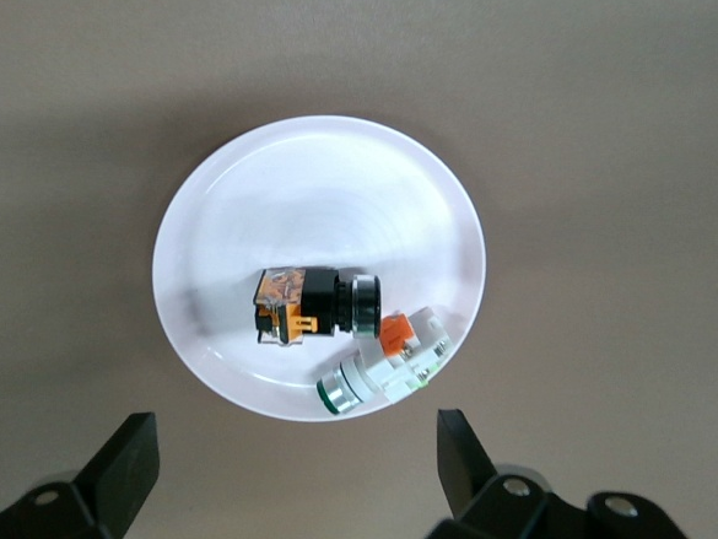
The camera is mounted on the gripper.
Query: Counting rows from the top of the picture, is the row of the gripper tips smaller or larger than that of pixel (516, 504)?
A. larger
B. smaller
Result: B
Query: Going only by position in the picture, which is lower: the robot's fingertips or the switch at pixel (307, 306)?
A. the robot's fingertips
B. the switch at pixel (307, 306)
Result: A
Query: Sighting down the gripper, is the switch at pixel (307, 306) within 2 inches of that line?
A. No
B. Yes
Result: B
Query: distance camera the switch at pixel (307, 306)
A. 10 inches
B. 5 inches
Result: A
